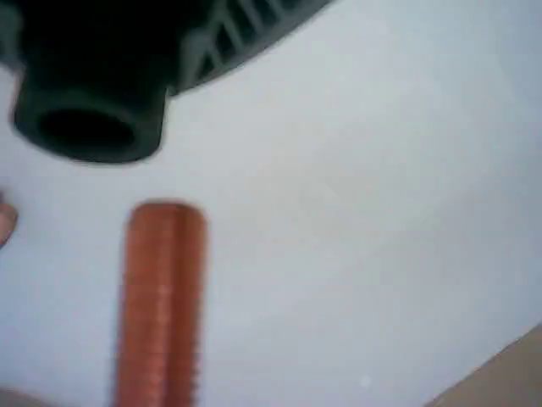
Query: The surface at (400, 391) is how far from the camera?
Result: 18.3 centimetres
